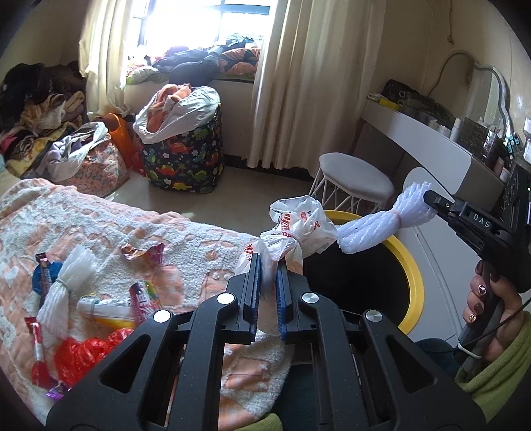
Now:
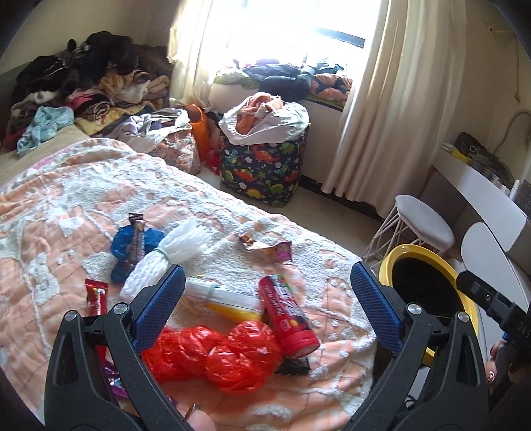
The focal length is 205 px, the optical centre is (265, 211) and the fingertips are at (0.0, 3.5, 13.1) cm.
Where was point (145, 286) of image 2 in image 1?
[50, 313]
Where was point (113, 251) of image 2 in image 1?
[35, 290]
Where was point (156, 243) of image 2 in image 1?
[59, 274]
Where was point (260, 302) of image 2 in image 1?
[132, 310]
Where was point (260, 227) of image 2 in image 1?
[142, 233]
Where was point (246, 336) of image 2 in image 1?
[116, 342]
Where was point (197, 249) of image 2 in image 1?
[88, 270]
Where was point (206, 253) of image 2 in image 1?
[97, 271]
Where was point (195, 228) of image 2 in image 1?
[82, 252]
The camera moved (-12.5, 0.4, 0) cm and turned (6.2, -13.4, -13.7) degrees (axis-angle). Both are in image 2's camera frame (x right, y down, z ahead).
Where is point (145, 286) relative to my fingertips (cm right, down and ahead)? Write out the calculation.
Match in image 1: (50, 313)
Lens distortion: too large to triangulate
Depth: about 14.9 cm
Right of the camera: about -10.5 cm
Down from the camera: about 6.6 cm
From the fingertips = (right, down, depth) - fingertips = (-10.5, 6.6, 14.9) - (0.0, 3.5, 13.1) = (-10.5, 3.1, 1.8) cm
Is that point where the fingertips would close? no
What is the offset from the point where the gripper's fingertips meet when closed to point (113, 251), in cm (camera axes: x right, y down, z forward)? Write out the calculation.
Match in image 1: (35, 290)
Lens distortion: too large to triangulate
Depth: about 18.5 cm
Right of the camera: about -17.4 cm
Down from the camera: about 4.7 cm
From the fingertips = (right, down, depth) - fingertips = (-17.4, 4.7, 18.5) - (0.0, 3.5, 13.1) = (-17.4, 1.2, 5.4) cm
Is that point where the fingertips would close? no
